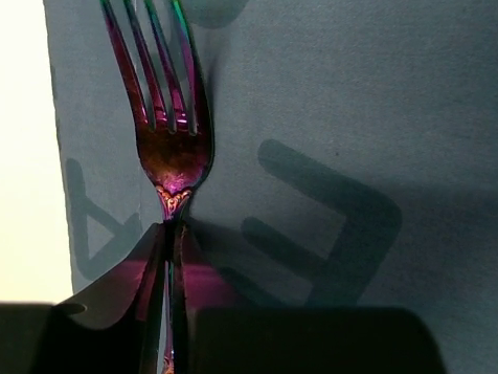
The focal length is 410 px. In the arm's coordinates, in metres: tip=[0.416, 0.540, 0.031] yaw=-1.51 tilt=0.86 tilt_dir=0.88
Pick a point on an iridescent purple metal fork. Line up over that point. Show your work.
Iridescent purple metal fork: at (174, 135)
Spot straight below the gripper: (179, 231)
Gap right in the picture ≈ 0.006 m
Gap up in the picture ≈ 0.038 m
Picture right, in the arm's axes = (cos(yaw), sin(yaw)) = (cos(-1.51), sin(-1.51)) = (0.061, -0.998)
Picture up, in the arm's axes = (-sin(yaw), cos(yaw)) = (0.998, 0.061)
Move = gap right × picture right + gap up × picture up = 0.006 × (0.061, -0.998) + 0.038 × (0.998, 0.061) = (0.038, -0.004) m
New position = tip + move = (0.416, 0.540) + (0.038, -0.004) = (0.454, 0.536) m
Distance to move = √(0.038² + (-0.004)²) = 0.038 m
Already lined up (within 0.02 m)? 0.038 ≥ 0.02, so no
